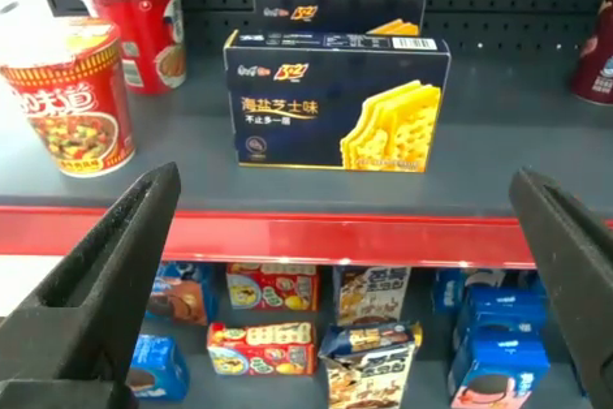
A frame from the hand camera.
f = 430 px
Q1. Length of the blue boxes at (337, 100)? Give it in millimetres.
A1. 153mm

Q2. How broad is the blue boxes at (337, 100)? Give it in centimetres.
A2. 10.1cm

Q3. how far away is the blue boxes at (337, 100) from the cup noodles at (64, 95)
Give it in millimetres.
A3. 189mm

